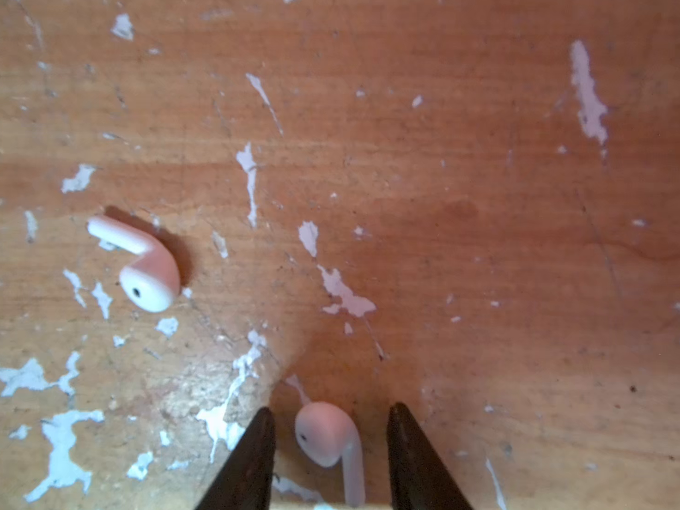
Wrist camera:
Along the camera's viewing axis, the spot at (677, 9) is 90 millimetres out.
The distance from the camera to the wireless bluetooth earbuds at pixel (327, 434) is 95 millimetres.
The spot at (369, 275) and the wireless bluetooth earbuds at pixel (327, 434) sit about 47 millimetres from each other.
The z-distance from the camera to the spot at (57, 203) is 94 millimetres.
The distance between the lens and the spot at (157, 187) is 93 millimetres.
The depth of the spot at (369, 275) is 96 millimetres.
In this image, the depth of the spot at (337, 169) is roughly 93 millimetres.
